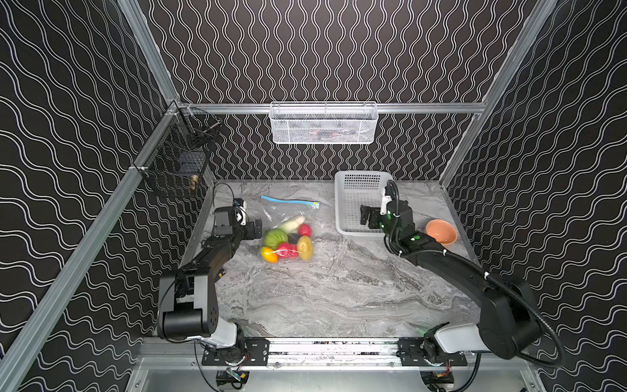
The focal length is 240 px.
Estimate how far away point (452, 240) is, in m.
0.94
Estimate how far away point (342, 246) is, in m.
1.00
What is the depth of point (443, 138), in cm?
107.4
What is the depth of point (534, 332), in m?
0.44
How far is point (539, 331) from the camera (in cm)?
44.2
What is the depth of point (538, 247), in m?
0.72
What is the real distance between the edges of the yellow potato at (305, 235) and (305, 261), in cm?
9.6
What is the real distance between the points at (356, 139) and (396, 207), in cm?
39.6
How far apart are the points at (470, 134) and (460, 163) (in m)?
0.16
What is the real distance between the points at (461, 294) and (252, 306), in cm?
74.5
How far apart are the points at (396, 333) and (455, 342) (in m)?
0.23
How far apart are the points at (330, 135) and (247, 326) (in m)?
0.73
